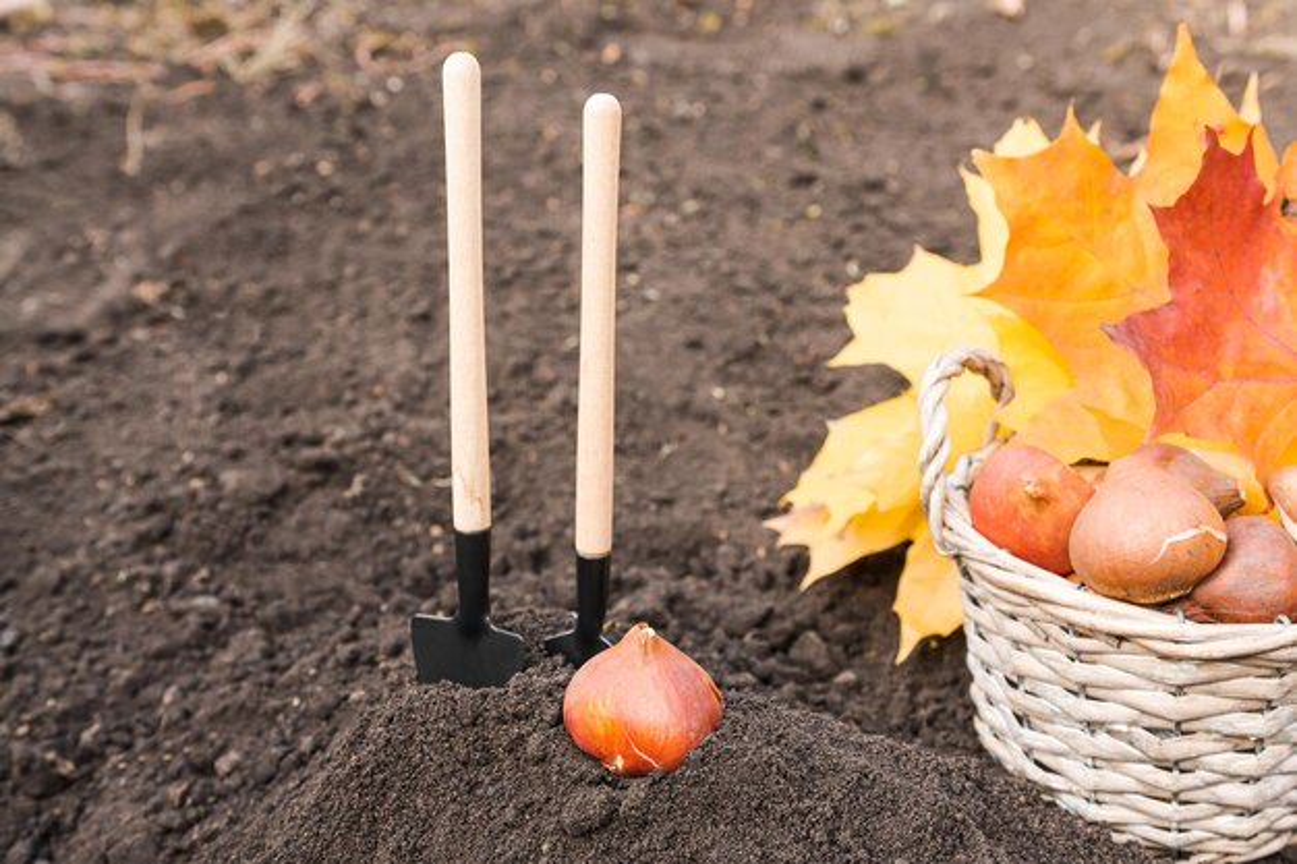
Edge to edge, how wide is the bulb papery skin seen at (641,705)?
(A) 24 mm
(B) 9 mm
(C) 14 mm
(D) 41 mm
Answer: D
